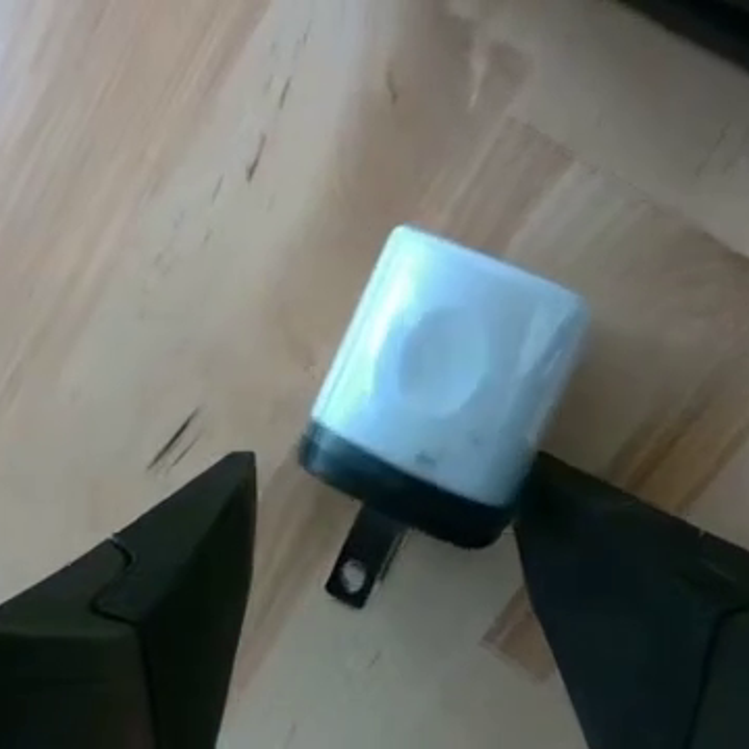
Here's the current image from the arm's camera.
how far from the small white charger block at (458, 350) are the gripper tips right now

Something like 3 centimeters.

